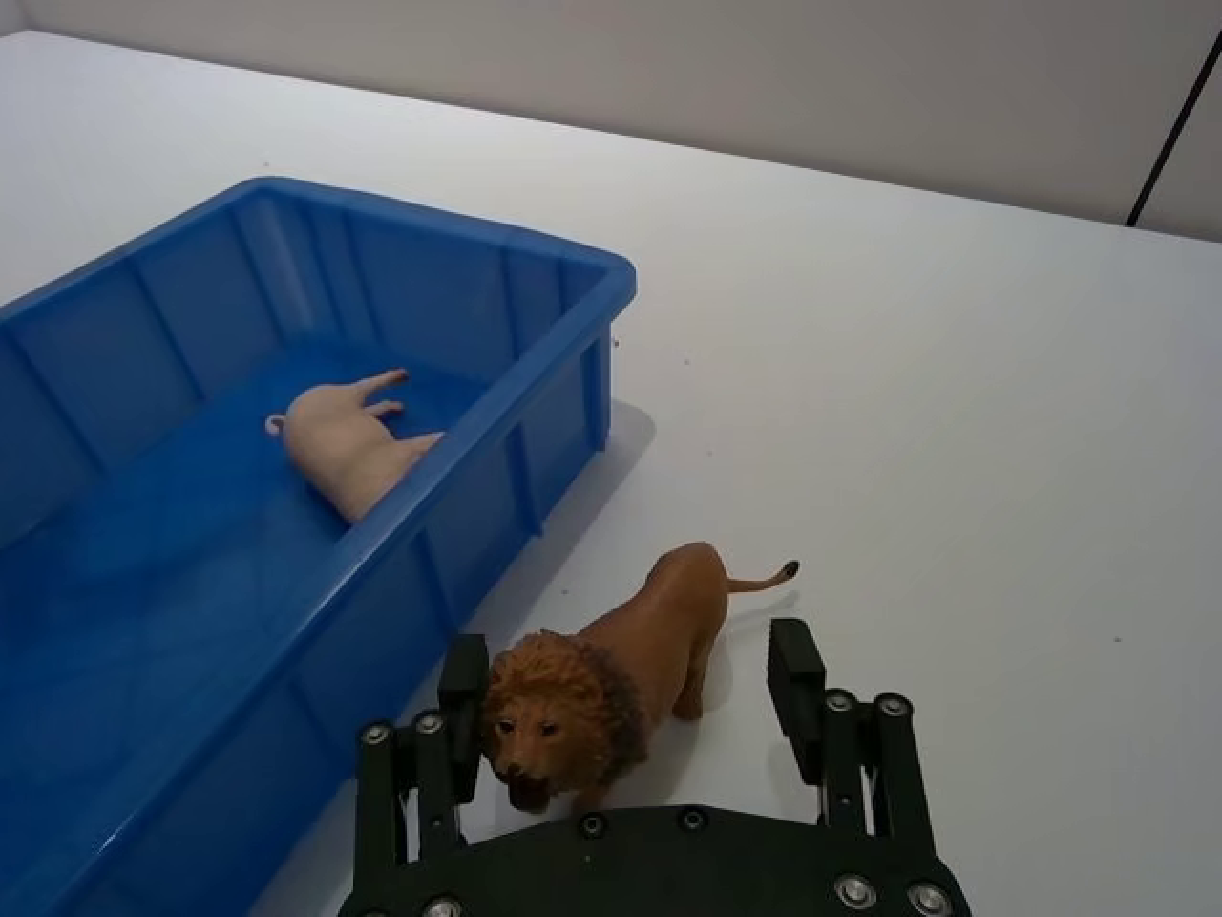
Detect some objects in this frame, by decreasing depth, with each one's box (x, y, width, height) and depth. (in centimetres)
1. blue plastic bin: [0, 180, 634, 737]; 23.0 cm
2. brown lion figurine: [483, 543, 315, 271]; 14.3 cm

